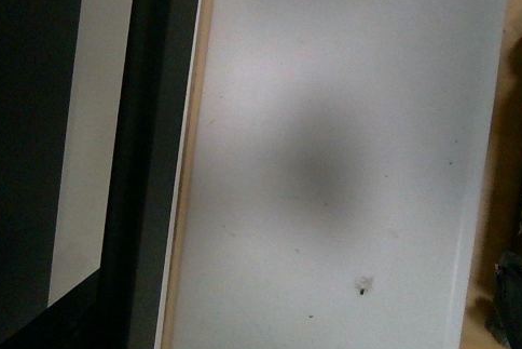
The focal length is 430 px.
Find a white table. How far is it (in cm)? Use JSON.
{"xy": [331, 163], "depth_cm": 23.2}
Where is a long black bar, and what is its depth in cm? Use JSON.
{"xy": [161, 108], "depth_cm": 7.4}
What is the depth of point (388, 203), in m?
0.227
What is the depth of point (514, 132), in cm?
89.5
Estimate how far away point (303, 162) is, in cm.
23.5
